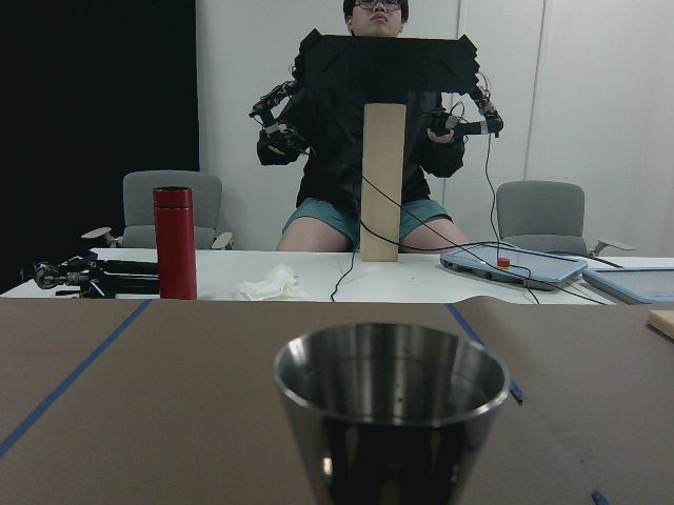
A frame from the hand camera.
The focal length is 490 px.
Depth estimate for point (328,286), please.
Point (328,286) sits about 1062 mm away.

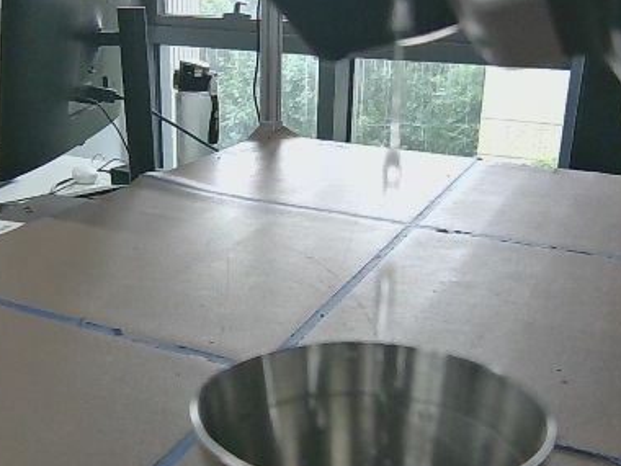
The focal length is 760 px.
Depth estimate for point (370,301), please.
Point (370,301) sits about 710 mm away.

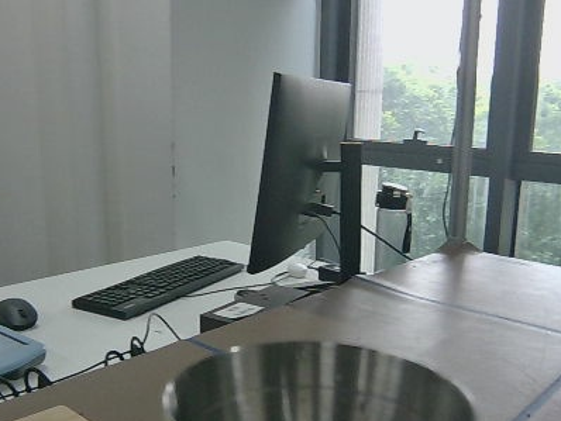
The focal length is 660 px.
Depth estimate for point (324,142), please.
Point (324,142) sits about 1281 mm away.

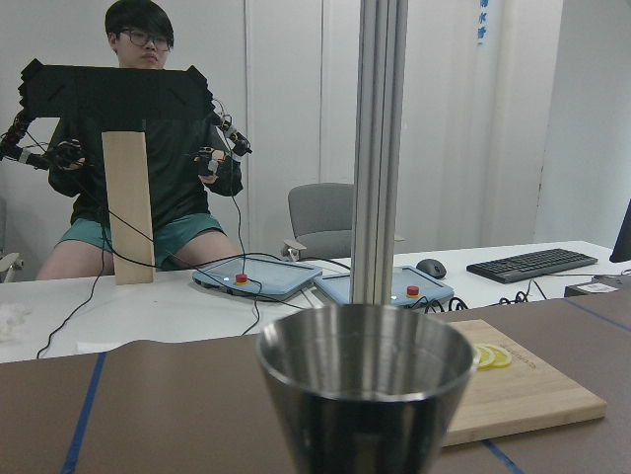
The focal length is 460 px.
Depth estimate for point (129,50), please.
Point (129,50) sits about 1377 mm away.

